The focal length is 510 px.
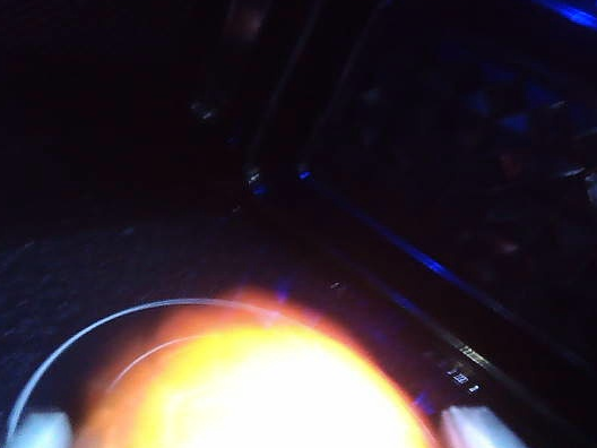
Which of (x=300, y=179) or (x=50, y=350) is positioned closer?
(x=50, y=350)

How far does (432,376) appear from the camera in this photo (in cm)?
26.8

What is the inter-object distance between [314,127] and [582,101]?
0.150m

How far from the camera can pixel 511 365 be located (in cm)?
28.4

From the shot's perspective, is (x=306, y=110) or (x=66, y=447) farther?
(x=306, y=110)

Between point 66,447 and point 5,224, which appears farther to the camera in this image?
point 5,224

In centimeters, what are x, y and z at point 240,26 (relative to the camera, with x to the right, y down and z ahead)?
(-3.3, -11.3, 29.3)

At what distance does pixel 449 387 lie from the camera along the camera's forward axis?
0.880ft

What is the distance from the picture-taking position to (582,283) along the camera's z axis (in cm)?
27.7

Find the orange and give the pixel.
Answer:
(261,408)

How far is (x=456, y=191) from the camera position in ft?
0.983

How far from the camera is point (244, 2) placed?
0.938 ft

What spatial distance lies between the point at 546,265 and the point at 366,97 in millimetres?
140

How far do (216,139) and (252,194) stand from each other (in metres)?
0.041

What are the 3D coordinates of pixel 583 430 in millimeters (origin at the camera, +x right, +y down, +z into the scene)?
(147, 106, 266)

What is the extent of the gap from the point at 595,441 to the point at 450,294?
10.1cm

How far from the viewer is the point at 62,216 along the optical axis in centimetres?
24.0

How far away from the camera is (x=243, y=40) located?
0.296 meters
